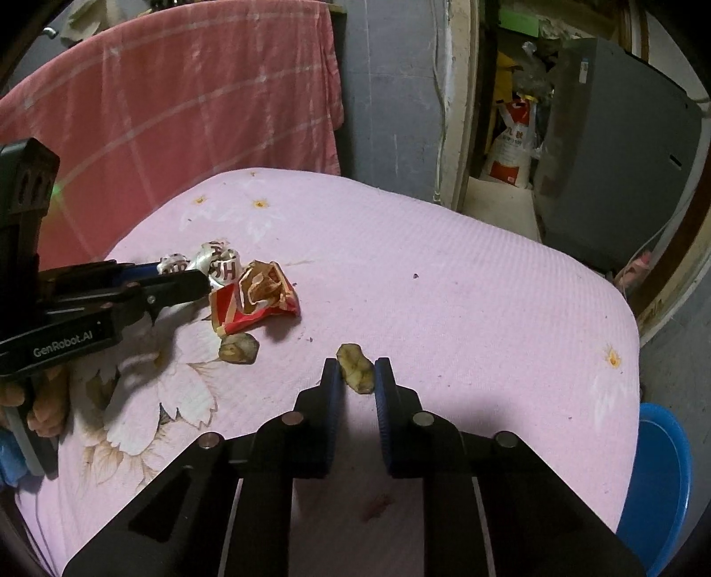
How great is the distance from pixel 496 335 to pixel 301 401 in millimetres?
97

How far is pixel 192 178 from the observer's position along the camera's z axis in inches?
11.25

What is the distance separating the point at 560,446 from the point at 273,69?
0.496 metres

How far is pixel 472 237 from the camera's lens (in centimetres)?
17.2

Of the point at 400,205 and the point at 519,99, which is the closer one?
the point at 400,205

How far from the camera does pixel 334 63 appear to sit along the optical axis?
37.4 centimetres

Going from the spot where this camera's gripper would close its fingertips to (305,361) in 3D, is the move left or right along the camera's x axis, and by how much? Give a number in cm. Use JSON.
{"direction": "left", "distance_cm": 2.3}

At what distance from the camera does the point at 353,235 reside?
179 mm

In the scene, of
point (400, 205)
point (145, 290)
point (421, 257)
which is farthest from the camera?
point (400, 205)

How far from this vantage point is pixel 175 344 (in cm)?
13.1

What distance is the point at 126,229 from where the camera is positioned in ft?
0.753

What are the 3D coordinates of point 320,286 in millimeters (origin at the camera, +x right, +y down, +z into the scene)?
(-18, -5, 154)

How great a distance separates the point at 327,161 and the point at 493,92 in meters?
1.064

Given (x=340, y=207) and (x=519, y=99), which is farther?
(x=519, y=99)

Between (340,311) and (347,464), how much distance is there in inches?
3.00

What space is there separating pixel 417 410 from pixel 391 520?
4.7cm

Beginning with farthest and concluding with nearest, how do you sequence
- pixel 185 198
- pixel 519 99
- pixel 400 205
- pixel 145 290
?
pixel 519 99 → pixel 185 198 → pixel 400 205 → pixel 145 290

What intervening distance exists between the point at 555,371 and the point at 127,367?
23.2cm

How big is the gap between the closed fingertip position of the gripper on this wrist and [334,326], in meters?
0.024

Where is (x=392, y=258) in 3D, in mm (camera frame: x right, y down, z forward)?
(24, -22, 163)

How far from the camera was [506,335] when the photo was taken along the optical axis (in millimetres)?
121

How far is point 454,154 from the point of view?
1.623 ft

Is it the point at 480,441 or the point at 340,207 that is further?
the point at 340,207

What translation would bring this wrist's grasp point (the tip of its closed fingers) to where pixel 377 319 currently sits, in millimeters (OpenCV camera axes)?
(11, -25, 6)

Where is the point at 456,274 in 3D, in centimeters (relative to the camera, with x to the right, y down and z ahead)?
(6.0, -1.3, 15.1)

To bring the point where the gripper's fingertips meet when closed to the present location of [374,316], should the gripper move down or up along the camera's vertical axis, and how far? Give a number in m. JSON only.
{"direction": "up", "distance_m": 0.026}

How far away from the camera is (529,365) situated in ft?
0.356
